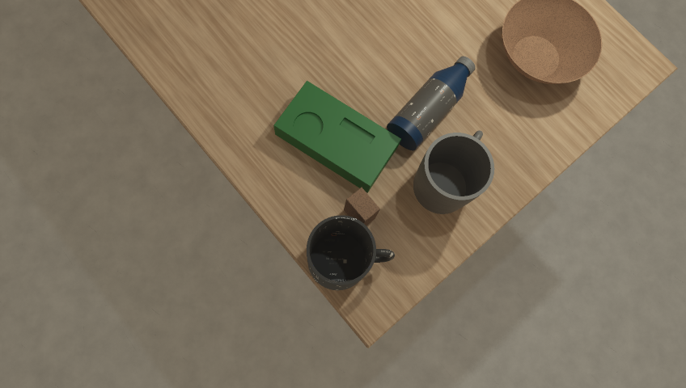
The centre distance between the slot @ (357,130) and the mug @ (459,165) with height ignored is 0.15 m.
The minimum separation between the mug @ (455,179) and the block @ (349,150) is 0.04 m.
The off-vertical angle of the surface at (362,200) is 90°.
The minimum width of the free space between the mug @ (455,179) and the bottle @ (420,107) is 0.02 m.
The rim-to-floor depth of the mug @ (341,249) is 0.10 m.
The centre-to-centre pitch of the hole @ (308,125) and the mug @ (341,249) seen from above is 0.19 m.
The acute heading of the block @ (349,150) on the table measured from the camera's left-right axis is 33°.
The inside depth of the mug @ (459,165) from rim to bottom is 0.10 m.
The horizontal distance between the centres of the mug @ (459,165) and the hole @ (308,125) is 0.21 m.
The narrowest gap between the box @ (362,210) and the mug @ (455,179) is 0.07 m.
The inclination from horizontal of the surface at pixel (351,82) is 0°.
